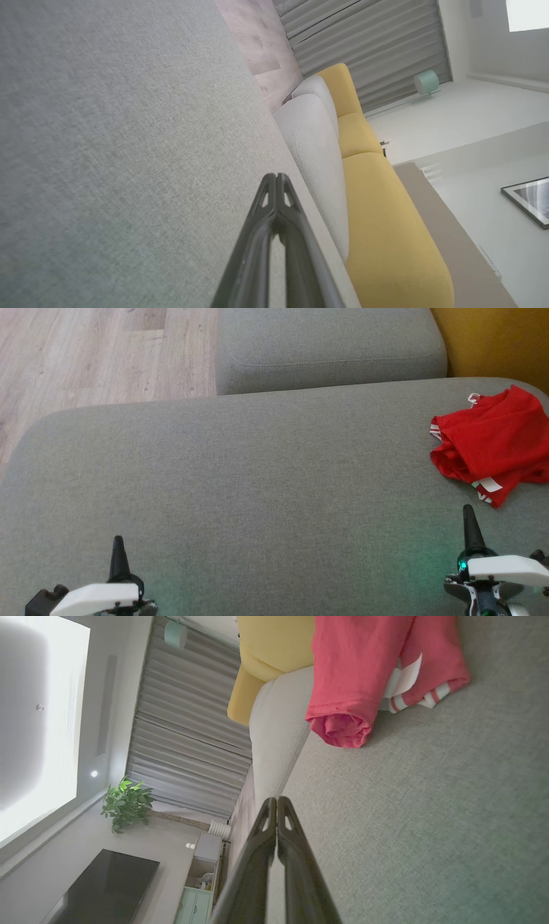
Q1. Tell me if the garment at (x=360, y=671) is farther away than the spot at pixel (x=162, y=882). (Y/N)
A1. N

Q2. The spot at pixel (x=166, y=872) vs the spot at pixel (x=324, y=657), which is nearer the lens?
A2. the spot at pixel (x=324, y=657)

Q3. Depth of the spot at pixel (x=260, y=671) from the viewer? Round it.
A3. about 1.8 m

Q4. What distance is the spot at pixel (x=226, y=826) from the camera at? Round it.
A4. about 3.6 m

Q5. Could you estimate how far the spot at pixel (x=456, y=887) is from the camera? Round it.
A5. about 0.1 m

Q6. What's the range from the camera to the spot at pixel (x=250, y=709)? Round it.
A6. about 2.7 m

